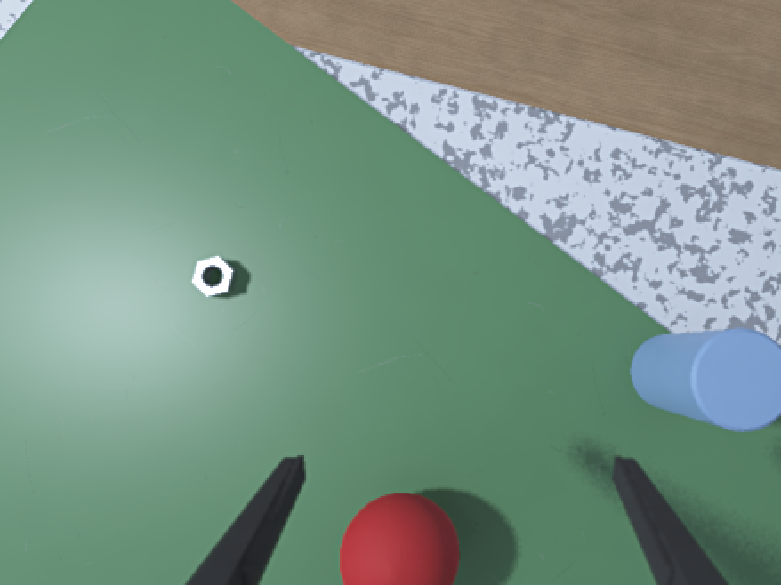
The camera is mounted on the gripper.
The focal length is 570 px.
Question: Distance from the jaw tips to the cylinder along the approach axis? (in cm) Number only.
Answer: 3.7

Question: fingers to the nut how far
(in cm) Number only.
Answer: 14.2

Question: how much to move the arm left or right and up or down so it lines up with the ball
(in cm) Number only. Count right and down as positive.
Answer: (-1.9, 5.6)

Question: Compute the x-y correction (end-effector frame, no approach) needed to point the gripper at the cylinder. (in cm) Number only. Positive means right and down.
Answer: (6.9, -0.3)

